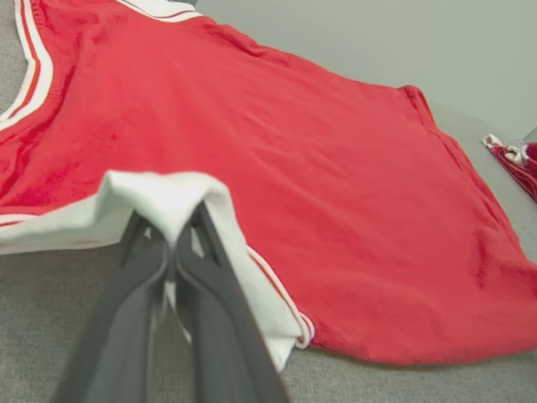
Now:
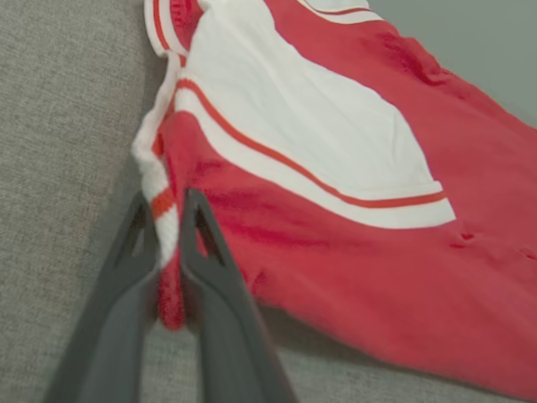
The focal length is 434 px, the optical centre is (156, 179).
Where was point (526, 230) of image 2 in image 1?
[329, 134]
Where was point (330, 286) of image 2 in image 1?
[145, 160]
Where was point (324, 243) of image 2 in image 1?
[138, 135]
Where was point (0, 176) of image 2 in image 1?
out of view
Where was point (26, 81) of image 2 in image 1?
out of view
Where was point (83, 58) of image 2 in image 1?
out of view
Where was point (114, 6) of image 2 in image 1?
out of view
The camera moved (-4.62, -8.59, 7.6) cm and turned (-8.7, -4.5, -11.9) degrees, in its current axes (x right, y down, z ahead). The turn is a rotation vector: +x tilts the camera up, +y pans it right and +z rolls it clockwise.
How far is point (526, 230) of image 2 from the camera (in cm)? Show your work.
In image 1: (329, 134)
Lens distortion: too large to triangulate
Depth by eye ≈ 25.2 cm
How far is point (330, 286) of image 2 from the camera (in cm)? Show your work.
In image 1: (145, 160)
Lens distortion: small
Corrected for the turn = (145, 160) rotated by (8.7, 4.5, 11.9) degrees = (190, 95)
Shift in y = 95 - 286 = -191 px
Pixels from centre = 95 - 179 = -84 px
Depth = (focal length · move down - pixels from centre · move ahead) / shift = (434 · (-8.59) - (-84) · 7.6) / (-191) = (-3728.06 - (-638.4)) / (-191) = -3089.66 / (-191) = 16.2 cm
